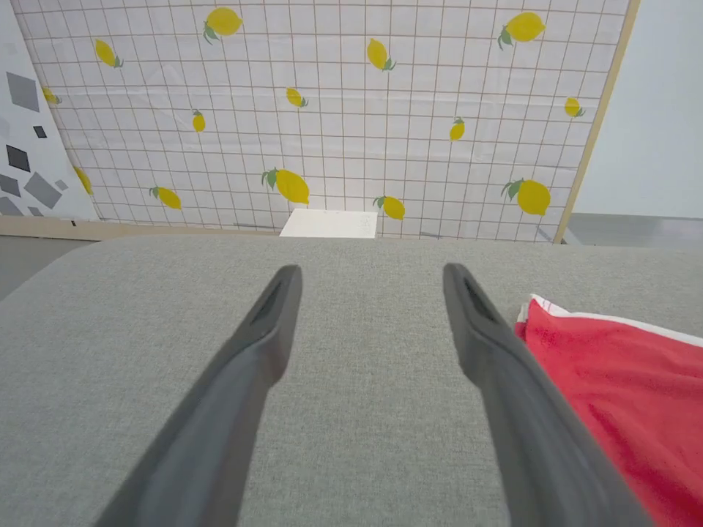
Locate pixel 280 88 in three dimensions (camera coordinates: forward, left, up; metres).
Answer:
(0.703, 0.141, 0.346)

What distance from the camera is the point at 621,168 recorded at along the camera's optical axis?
0.888 metres

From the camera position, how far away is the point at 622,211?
3.132 feet

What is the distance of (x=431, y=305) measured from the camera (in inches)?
11.38

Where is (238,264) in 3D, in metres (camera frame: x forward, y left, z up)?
(0.348, 0.108, -0.001)

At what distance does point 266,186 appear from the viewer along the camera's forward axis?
2.720 feet

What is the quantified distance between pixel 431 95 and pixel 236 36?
38.3 cm

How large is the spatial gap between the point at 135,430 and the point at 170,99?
72.6 centimetres

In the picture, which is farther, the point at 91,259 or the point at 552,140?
the point at 552,140

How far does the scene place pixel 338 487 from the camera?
0.598 feet

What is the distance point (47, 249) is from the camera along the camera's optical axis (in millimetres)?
955

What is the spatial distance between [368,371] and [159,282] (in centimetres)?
21.1

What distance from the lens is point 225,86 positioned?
27.94 inches

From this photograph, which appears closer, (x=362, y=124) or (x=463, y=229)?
(x=362, y=124)

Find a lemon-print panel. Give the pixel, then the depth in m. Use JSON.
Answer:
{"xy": [330, 110], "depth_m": 0.717}

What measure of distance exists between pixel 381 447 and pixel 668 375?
18.3 centimetres

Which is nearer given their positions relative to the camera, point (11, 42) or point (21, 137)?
point (11, 42)

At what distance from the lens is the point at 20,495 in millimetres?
184
